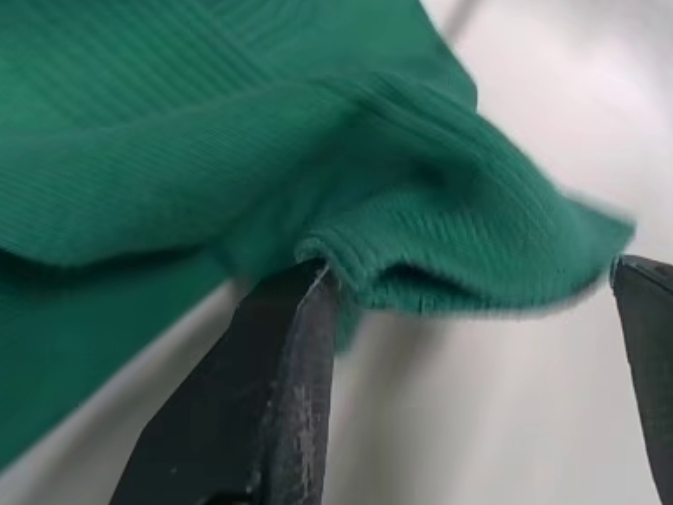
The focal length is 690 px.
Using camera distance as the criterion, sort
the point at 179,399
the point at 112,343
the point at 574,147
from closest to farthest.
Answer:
the point at 179,399
the point at 112,343
the point at 574,147

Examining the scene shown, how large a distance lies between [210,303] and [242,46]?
63 millimetres

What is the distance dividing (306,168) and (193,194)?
0.020m

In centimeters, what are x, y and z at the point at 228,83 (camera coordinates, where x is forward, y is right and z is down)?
(14.2, -2.2, -3.4)

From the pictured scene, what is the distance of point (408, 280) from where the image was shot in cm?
9.5

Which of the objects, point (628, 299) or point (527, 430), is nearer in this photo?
point (628, 299)

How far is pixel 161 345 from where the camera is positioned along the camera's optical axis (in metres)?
0.114

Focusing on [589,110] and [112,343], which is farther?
[589,110]

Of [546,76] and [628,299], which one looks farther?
[546,76]

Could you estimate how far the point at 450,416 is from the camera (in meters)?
0.137

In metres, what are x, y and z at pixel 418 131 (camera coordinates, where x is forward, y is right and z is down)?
(0.101, 0.012, -0.018)

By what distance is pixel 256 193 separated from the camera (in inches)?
4.42

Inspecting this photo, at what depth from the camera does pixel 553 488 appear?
137mm

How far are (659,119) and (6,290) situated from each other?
0.209m

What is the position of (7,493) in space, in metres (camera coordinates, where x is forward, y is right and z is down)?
(0.101, -0.044, 0.033)

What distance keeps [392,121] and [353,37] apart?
8.3cm

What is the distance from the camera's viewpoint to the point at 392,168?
0.110 meters

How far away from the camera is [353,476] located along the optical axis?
12.3cm

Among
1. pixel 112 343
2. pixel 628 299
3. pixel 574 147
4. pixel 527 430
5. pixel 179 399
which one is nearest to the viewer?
pixel 179 399

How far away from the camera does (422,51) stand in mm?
191

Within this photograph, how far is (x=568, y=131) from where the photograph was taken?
202mm
